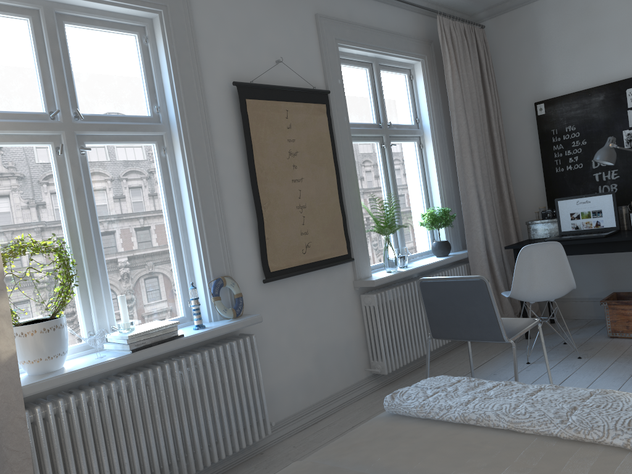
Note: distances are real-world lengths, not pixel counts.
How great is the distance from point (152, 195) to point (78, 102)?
0.55 metres

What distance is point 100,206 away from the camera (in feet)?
8.55

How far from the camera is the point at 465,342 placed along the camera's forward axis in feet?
14.9

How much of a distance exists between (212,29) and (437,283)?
1848mm

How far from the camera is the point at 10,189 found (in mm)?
2331

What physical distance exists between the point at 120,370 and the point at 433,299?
163 centimetres

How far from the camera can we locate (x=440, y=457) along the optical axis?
54.8 inches

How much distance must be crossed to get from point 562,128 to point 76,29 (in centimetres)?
378

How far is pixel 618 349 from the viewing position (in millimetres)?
3780

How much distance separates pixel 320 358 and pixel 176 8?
2.15 metres

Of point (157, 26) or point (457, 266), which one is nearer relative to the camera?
point (157, 26)

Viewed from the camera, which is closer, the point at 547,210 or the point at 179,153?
the point at 179,153

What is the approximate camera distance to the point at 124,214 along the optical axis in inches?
106

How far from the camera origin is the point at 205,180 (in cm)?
287

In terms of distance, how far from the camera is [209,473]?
273cm

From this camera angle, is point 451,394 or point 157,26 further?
point 157,26

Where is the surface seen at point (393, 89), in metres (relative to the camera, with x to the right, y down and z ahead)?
(0.62, -1.26, 4.39)

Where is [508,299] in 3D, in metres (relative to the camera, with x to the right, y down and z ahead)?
(1.64, 0.44, 4.65)

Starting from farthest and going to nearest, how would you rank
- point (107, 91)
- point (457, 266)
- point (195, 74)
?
point (457, 266) → point (195, 74) → point (107, 91)

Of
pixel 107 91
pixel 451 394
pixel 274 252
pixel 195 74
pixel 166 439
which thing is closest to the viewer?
pixel 451 394

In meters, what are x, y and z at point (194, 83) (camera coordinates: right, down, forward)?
(-0.64, -0.86, 2.87)

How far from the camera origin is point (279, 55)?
3.35 meters

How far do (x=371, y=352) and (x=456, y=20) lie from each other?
311 centimetres
